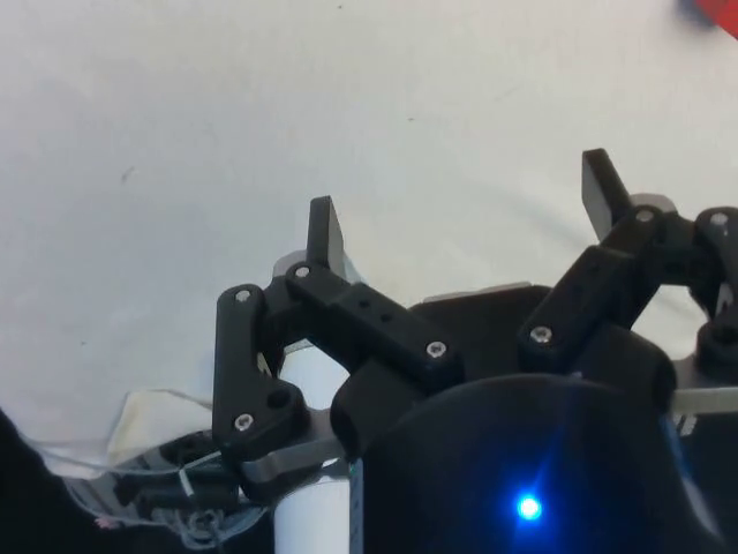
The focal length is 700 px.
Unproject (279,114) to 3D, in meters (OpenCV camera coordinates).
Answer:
(-0.069, -0.131, 0.529)

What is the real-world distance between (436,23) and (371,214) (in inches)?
6.79

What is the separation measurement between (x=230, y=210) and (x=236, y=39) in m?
0.151

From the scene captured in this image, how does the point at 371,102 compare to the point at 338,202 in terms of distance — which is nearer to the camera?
the point at 371,102

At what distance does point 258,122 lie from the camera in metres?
0.532

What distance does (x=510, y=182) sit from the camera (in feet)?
1.967

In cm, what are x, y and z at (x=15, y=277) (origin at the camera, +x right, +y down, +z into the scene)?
(-31.1, -1.0, 61.8)

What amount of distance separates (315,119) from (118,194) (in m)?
0.172

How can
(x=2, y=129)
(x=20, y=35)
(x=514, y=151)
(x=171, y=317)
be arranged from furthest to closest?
1. (x=171, y=317)
2. (x=514, y=151)
3. (x=2, y=129)
4. (x=20, y=35)

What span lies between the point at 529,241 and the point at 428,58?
216 millimetres

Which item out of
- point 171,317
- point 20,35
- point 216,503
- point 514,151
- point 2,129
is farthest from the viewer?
point 216,503

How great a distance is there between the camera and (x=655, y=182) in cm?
61.8

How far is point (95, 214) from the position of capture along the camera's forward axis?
578 mm

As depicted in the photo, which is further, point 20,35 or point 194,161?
point 194,161

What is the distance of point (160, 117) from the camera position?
1.707 ft

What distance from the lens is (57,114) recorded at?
20.10 inches

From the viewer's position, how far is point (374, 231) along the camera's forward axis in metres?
0.622

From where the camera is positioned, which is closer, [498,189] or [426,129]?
[426,129]

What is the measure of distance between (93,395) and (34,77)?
37.0cm

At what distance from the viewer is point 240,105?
1.707 ft

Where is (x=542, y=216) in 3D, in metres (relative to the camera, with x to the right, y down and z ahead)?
(0.154, -0.066, 0.632)

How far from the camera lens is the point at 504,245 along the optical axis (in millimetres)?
652

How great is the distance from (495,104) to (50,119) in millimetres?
330
